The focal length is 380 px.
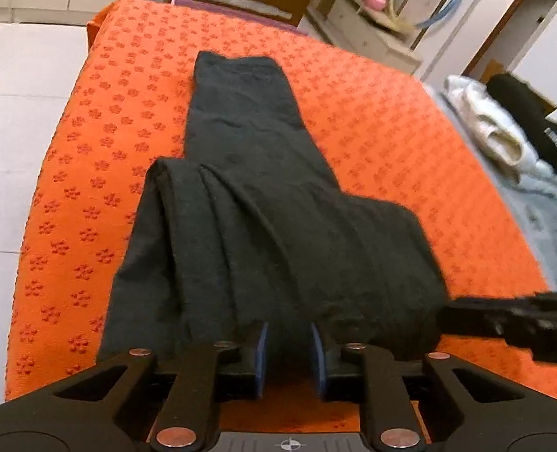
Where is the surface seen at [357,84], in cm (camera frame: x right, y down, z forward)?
(11.2, -20.5, 51.5)

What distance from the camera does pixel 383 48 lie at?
8.523 feet

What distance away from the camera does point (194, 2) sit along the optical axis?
0.809m

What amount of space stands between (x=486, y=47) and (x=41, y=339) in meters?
3.335

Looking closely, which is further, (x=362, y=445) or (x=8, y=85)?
(x=8, y=85)

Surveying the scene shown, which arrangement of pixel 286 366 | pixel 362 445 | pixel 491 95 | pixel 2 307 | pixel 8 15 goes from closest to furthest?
1. pixel 362 445
2. pixel 286 366
3. pixel 491 95
4. pixel 2 307
5. pixel 8 15

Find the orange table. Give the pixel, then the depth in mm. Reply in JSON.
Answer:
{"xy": [396, 127], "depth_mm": 476}

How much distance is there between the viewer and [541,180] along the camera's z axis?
0.564m

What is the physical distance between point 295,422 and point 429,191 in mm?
308

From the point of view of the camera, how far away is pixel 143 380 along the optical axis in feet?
0.249

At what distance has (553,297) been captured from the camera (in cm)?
19.2

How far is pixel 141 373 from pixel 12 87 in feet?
5.818

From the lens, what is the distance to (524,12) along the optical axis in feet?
8.440

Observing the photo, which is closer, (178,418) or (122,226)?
(178,418)

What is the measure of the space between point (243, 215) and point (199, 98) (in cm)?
18.0

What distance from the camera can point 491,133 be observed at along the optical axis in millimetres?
556

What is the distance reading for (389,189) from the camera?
369mm

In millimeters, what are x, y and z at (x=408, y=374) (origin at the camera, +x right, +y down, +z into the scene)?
(31, 36, 82)
